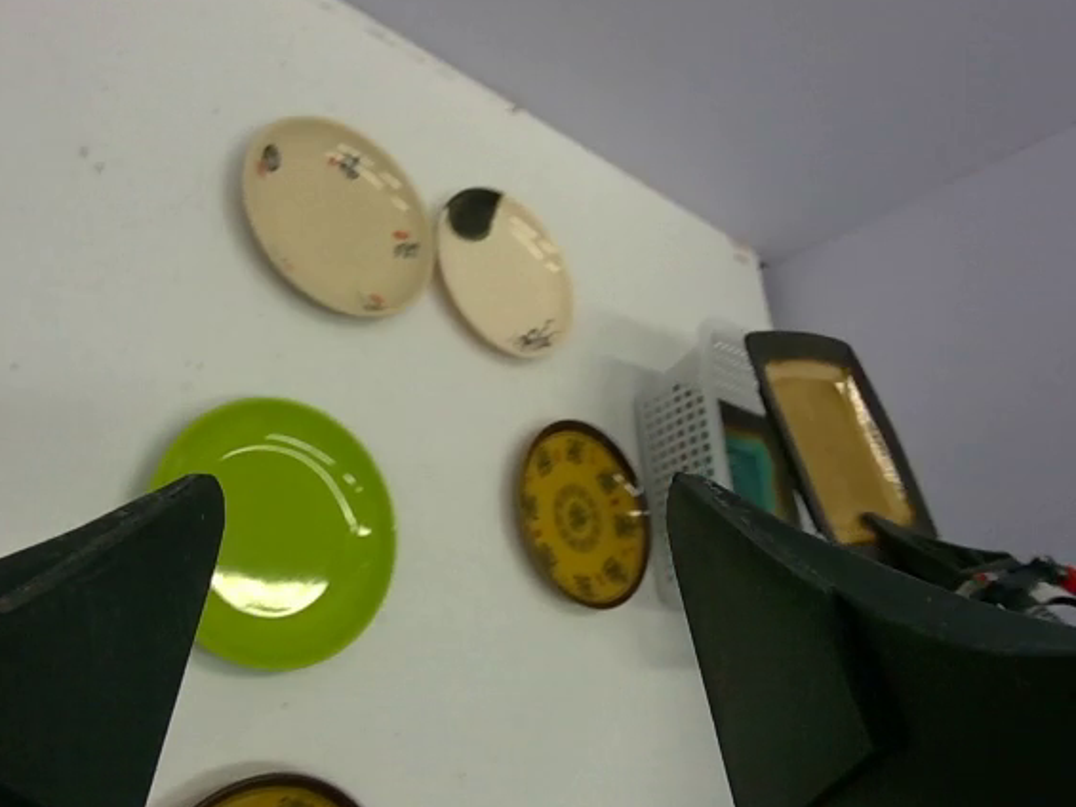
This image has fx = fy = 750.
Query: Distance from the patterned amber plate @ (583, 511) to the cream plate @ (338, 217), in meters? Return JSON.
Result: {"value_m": 0.291}
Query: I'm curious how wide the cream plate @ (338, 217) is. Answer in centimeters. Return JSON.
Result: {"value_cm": 14.8}
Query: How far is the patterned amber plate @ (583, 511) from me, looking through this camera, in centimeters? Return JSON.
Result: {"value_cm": 59.2}
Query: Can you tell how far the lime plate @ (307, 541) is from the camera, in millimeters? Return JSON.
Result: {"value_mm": 423}
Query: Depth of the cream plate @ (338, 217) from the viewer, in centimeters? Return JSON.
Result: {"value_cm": 51.1}
